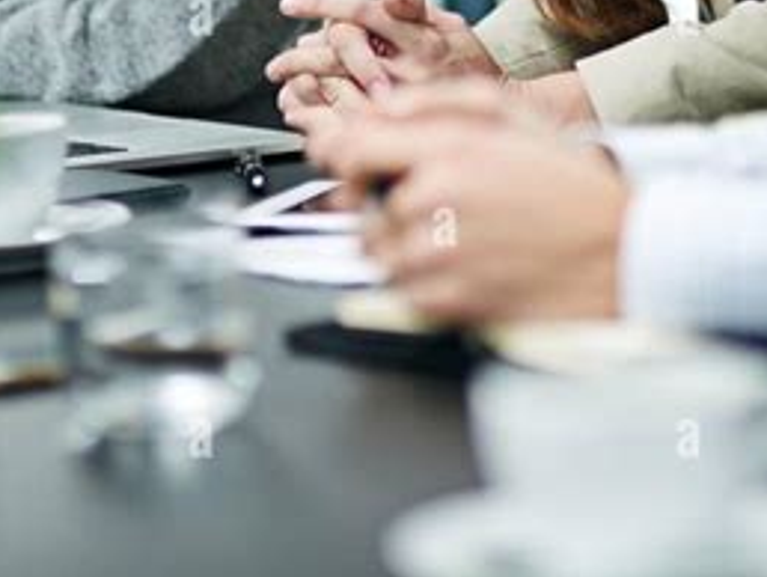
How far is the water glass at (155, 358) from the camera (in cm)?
160.0
